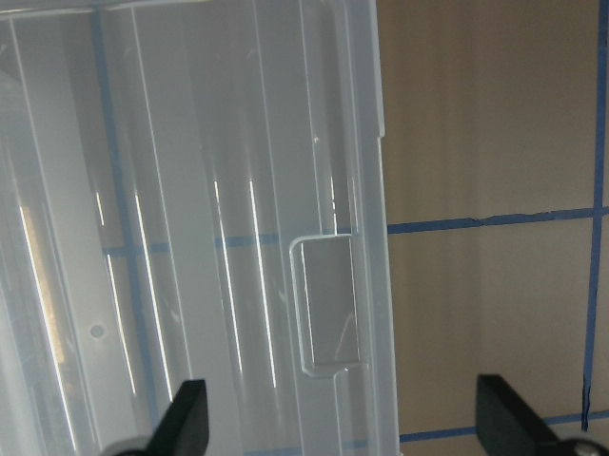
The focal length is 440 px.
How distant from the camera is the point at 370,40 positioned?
0.22 meters

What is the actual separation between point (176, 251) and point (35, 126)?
168mm

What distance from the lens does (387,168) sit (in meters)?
0.43

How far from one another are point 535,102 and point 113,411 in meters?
0.53

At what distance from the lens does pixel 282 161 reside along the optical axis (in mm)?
422

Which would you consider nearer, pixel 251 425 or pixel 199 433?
pixel 199 433

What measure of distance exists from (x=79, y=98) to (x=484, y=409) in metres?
0.41

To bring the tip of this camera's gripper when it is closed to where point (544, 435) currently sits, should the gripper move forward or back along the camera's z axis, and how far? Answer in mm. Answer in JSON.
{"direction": "back", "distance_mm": 50}

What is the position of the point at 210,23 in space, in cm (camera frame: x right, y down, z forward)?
(-8.5, -18.3, 39.4)

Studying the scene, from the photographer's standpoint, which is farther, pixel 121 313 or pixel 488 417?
pixel 121 313

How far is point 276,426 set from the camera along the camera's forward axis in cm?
47.5

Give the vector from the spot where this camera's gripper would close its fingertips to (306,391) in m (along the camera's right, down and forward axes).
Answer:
(-0.011, 0.117, 0.310)

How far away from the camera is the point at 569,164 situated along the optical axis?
1.451ft

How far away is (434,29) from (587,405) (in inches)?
17.42

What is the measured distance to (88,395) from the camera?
452 mm

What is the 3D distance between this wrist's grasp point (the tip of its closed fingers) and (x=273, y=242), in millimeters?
283

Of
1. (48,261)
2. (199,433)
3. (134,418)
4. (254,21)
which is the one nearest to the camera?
(199,433)

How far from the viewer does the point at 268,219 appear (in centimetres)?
43.2

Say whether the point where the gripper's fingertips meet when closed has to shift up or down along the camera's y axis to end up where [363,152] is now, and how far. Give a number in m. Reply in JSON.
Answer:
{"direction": "up", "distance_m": 0.099}

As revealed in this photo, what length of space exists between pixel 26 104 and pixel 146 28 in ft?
0.42

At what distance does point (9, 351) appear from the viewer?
0.43m

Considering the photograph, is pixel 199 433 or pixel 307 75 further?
pixel 307 75

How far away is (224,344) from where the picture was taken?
1.485ft

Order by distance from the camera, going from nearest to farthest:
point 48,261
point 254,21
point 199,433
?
point 199,433, point 254,21, point 48,261

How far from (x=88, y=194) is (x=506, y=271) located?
0.42 m

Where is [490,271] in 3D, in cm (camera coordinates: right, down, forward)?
(19.1, 4.5, 45.8)

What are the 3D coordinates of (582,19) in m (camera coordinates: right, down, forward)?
(0.262, -0.198, 0.416)
